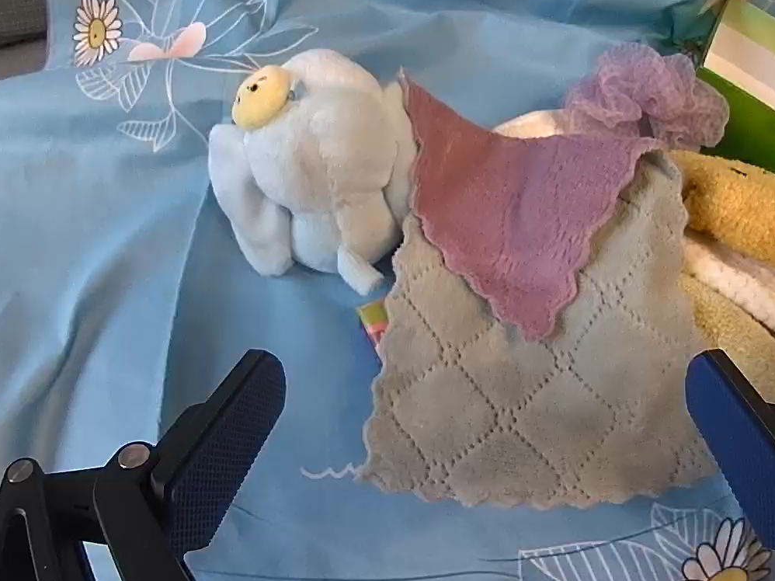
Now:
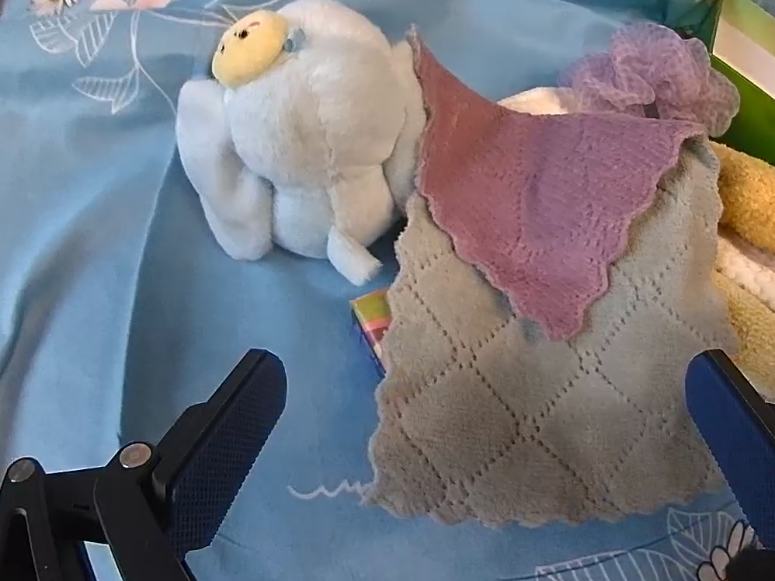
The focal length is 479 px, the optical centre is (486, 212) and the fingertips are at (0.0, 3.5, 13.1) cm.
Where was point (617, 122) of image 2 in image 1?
[585, 142]
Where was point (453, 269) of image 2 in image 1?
[442, 280]
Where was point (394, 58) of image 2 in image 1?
[385, 99]
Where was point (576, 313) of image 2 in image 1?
[548, 316]
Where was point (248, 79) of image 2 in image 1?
[260, 125]
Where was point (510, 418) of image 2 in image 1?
[490, 409]
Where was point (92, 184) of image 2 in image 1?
[137, 214]
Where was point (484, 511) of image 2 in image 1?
[461, 491]
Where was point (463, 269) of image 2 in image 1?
[452, 279]
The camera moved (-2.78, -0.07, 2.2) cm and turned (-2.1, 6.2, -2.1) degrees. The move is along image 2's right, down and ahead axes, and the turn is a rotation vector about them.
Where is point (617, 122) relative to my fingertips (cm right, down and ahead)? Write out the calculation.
Same point in image 1: (585, 142)
Lens distortion: small
With the camera's turn undone = (585, 142) rotated by (2.1, -6.2, 2.1) degrees = (535, 128)
Shift in x = 535 − 617 = -82 px
Pixels from centre = 535 − 486 = 49 px
Depth = (focal length × move right − pixels from centre × move ahead) / shift = (479 × (-2.78) − 49 × 2.2) / (-82) = (-1331.62 − 107.8) / (-82) = -1439.42 / (-82) = 17.6 cm
Right of the camera ≈ 5.0 cm
Down from the camera ≈ -3.5 cm
From the fingertips = (right, down, depth) − fingertips = (5.0, -3.5, 17.6) − (0.0, 3.5, 13.1) = (5.0, -7.0, 4.5) cm
Would closing now pinch that exact spot? no
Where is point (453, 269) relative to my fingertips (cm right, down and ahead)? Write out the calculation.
Same point in image 1: (442, 280)
Lens distortion: small
With the camera's turn undone = (442, 280) rotated by (2.1, -6.2, 2.1) degrees = (387, 260)
Shift in x = 387 − 453 = -66 px
Pixels from centre = 387 − 486 = -99 px
Depth = (focal length × move right − pixels from centre × move ahead) / shift = (479 × (-2.78) − (-99) × 2.2) / (-66) = (-1331.62 − (-217.8)) / (-66) = -1113.82 / (-66) = 16.9 cm
Right of the camera = (x − centre x) × depth / focal length = (453 − 486) × 16.9 / 479 = -1.2 cm
Down from the camera = (y − centre y) × depth / focal length = (269 − 212) × 16.9 / 479 = 2.0 cm
From the fingertips = (right, down, depth) − fingertips = (-1.2, 2.0, 16.9) − (0.0, 3.5, 13.1) = (-1.2, -1.5, 3.8) cm
Would closing now pinch that exact spot? no
